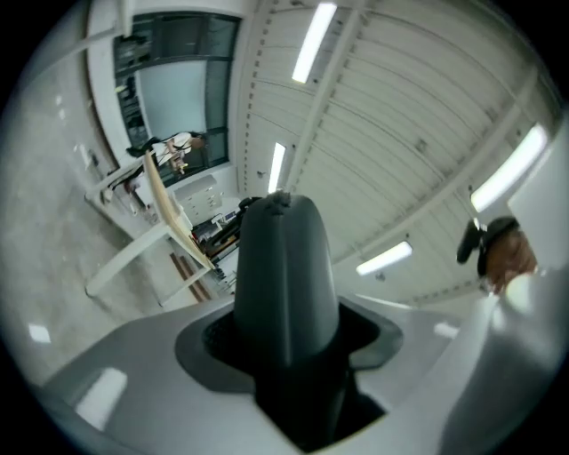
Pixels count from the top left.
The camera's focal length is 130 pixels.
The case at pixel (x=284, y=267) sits 0.074 m from the camera.
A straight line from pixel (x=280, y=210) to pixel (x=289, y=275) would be 0.042 m long.
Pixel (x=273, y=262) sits 0.075 m from the camera.
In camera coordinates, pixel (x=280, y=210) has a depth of 0.089 m.
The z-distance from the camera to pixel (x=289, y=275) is 0.072 m.
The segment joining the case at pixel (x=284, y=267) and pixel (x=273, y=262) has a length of 0.007 m.
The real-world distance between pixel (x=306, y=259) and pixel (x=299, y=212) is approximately 0.032 m.
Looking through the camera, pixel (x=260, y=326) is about 0.063 m away.
